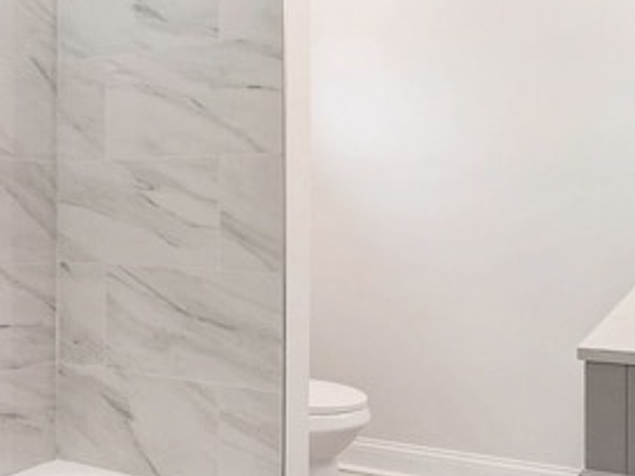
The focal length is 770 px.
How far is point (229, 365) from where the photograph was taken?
1981 millimetres

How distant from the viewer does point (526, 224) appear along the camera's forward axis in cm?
284

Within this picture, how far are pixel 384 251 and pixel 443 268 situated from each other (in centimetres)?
25

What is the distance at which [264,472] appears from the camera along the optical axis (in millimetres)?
1946

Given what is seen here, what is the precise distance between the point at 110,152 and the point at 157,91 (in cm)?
23

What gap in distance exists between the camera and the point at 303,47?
1941 millimetres

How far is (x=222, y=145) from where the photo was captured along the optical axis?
1.95 meters

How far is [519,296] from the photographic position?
2871 mm

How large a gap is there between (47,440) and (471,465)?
5.12 feet

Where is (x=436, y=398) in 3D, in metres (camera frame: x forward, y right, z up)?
(3.04, 0.47, -0.63)

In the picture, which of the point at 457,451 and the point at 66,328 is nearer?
the point at 66,328

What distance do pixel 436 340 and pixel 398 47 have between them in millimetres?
1182

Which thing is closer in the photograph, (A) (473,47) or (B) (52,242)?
(B) (52,242)

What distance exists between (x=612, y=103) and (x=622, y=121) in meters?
0.07

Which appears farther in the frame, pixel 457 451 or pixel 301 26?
pixel 457 451

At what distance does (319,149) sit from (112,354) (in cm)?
143

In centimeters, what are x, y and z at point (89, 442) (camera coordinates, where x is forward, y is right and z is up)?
(222, -64, -58)

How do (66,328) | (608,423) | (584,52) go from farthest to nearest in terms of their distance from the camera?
(584,52)
(66,328)
(608,423)

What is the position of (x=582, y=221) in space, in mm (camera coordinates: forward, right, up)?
(2756, 961, 62)

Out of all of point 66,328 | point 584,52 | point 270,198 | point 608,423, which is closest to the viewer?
point 608,423

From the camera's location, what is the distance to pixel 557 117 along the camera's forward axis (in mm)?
2779

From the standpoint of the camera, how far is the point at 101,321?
85.6 inches

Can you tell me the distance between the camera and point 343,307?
3238 millimetres
